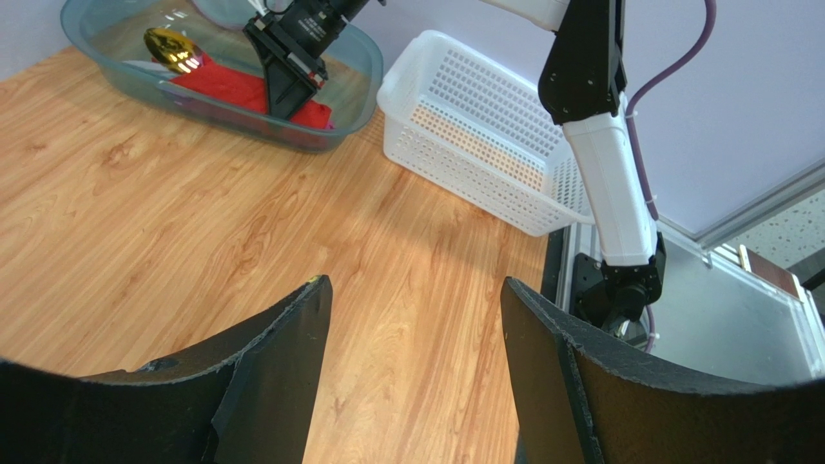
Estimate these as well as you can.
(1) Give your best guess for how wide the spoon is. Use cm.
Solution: I'd estimate 4.3 cm.
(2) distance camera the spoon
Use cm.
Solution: Around 48.0 cm.
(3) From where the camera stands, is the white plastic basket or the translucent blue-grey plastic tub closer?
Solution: The translucent blue-grey plastic tub is nearer the lens.
